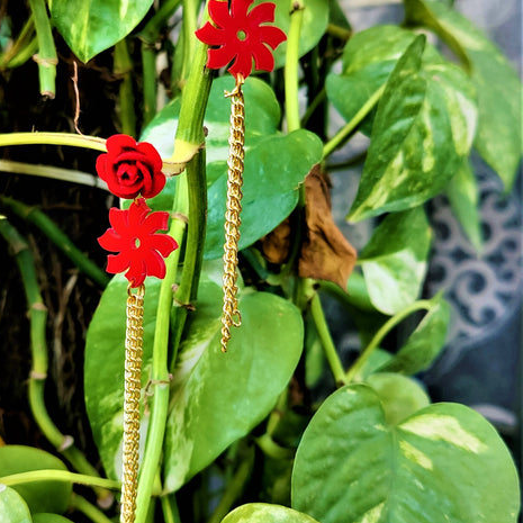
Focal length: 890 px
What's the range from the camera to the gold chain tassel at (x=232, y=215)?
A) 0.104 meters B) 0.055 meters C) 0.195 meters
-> C
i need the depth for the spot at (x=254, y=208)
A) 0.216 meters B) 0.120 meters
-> A
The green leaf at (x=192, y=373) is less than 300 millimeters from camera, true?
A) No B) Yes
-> B
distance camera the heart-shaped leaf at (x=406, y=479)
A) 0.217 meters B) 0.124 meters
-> A
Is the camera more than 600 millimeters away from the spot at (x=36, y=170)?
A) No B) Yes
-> A
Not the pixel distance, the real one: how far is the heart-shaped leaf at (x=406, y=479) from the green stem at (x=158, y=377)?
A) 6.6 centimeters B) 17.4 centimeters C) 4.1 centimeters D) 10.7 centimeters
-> A
